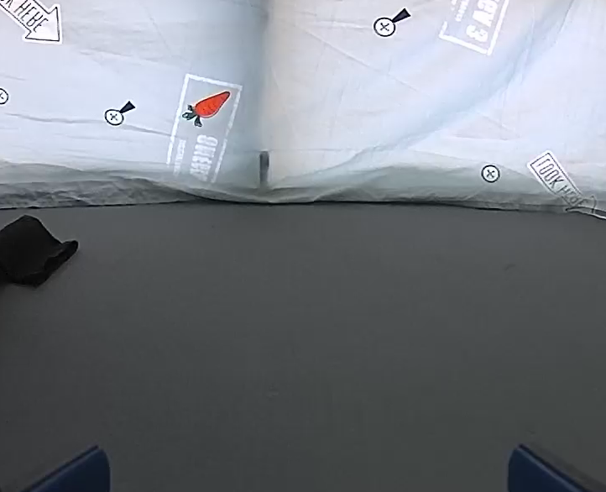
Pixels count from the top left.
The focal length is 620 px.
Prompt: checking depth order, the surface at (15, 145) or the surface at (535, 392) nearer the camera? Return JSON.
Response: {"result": "surface at (535, 392)"}

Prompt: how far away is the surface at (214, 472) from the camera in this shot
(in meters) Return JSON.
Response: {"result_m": 0.500}

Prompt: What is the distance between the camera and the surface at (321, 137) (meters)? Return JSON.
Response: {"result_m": 0.909}

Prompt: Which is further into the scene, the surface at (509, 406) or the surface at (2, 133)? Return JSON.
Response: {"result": "surface at (2, 133)"}

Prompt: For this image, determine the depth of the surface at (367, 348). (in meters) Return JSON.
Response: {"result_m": 0.652}

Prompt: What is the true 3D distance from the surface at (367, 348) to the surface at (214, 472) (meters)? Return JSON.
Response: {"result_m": 0.224}

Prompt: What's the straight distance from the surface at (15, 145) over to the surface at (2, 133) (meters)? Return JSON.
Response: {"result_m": 0.028}

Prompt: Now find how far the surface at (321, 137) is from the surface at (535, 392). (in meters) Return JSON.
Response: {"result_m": 0.486}

